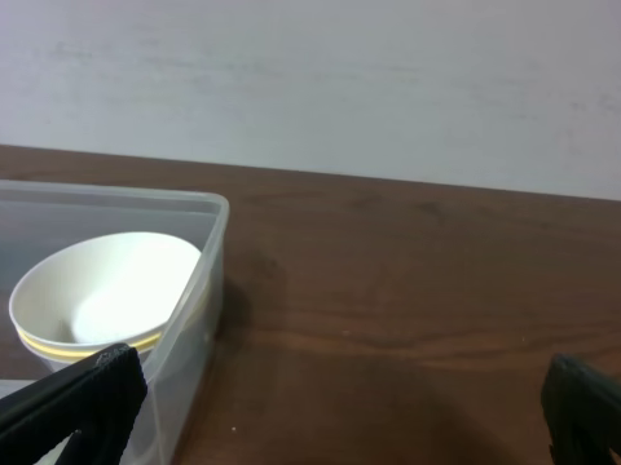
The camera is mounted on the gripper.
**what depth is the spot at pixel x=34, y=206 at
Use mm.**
Roughly 334 millimeters.

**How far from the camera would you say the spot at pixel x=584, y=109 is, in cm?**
Roughly 52.0 centimeters.

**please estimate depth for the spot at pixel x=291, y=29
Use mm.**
Roughly 516 millimeters.

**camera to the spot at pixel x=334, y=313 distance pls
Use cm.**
Roughly 36.3 centimeters.

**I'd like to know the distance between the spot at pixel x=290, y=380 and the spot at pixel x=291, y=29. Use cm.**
Roughly 41.7 centimeters.

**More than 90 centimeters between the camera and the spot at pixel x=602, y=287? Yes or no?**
No.

